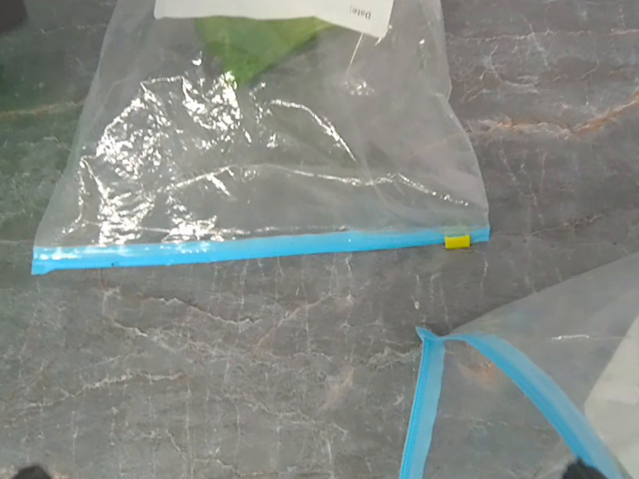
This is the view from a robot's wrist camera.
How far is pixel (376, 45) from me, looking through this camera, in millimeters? 333 millimeters
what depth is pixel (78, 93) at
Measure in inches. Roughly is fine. 17 inches
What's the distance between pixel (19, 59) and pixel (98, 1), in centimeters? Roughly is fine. 8 centimeters
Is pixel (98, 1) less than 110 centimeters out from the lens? Yes
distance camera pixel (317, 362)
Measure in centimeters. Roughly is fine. 31 centimeters
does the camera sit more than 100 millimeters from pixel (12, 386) Yes
